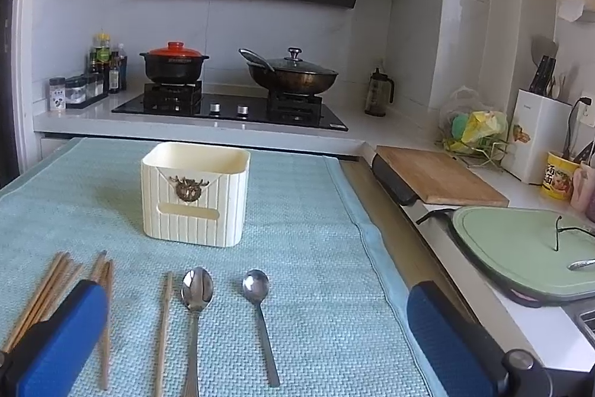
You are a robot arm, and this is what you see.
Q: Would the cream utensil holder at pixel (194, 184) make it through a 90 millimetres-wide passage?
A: No
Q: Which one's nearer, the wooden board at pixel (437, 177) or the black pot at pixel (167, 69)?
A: The wooden board, it seems.
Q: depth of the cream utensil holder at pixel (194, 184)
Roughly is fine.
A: Its depth is about 0.53 metres.
